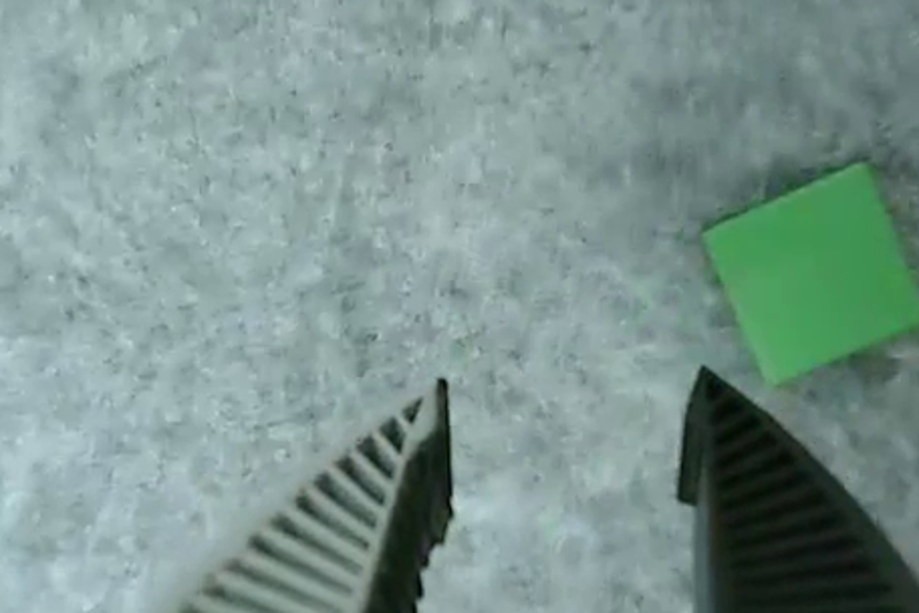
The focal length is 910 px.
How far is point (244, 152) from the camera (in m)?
0.197
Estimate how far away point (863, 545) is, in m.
0.094
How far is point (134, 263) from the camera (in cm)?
20.0
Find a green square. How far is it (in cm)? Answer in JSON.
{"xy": [811, 269], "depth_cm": 18.6}
